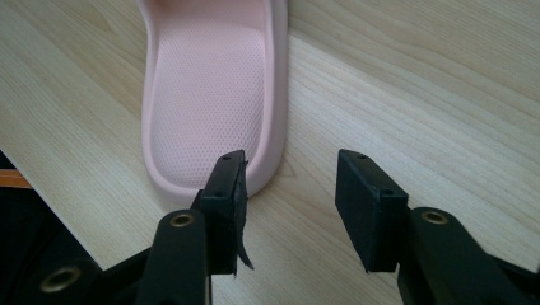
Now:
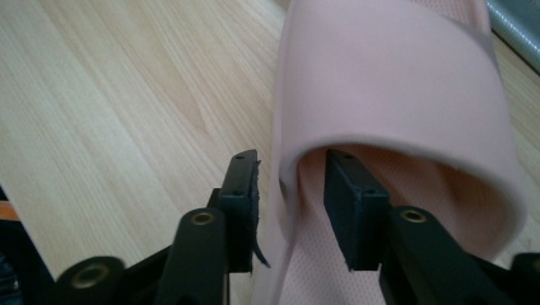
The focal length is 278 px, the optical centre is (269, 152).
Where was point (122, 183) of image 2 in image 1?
[53, 77]
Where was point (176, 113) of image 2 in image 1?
[90, 26]
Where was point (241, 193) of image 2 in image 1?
on the gripper
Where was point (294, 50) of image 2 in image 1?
out of view
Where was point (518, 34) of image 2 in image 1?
out of view
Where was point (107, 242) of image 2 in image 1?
[43, 116]
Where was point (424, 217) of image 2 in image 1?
on the gripper
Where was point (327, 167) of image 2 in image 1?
on the gripper
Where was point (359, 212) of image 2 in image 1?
on the gripper
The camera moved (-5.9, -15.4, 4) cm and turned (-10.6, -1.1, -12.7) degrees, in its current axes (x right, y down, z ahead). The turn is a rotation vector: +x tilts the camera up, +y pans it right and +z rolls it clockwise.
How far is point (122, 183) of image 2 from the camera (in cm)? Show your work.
Match in image 1: (53, 77)
Lens distortion: small
Without the rotation = (53, 77) rotated by (10.6, 1.1, 12.7) degrees = (72, -30)
Disparity in y = -30 − 183 = -213 px
Pixels from centre = -30 − 152 = -182 px
Depth = (focal length × move down − pixels from centre × move ahead) ÷ disparity = (278 × (-15.4) − (-182) × 4) ÷ (-213) = (-4281.2 − (-728)) ÷ (-213) = -3553.2 ÷ (-213) = 16.7 cm
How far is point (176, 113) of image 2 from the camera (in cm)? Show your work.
Match in image 1: (90, 26)
Lens distortion: small
Without the rotation = (90, 26) rotated by (10.6, 1.1, 12.7) degrees = (117, -82)
Disparity in y = -82 − 113 = -195 px
Pixels from centre = -82 − 152 = -234 px
Depth = (focal length × move down − pixels from centre × move ahead) ÷ disparity = (278 × (-15.4) − (-234) × 4) ÷ (-195) = (-4281.2 − (-936)) ÷ (-195) = -3345.2 ÷ (-195) = 17.2 cm
